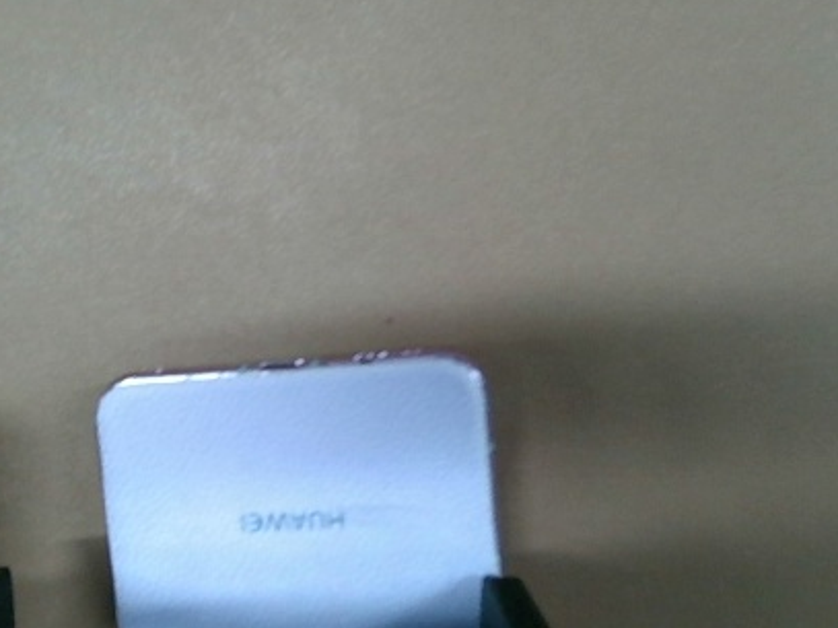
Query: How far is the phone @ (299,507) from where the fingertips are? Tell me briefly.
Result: Around 2.9cm, I'd say.
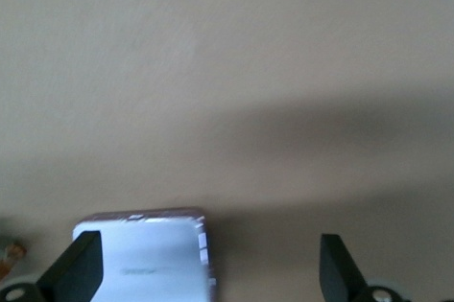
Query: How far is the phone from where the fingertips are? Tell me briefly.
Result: Around 6.5cm, I'd say.
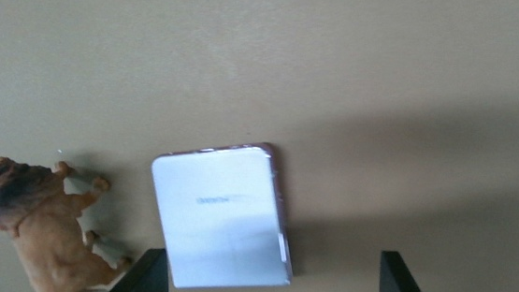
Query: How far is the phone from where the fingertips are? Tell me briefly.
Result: Around 6.3cm, I'd say.
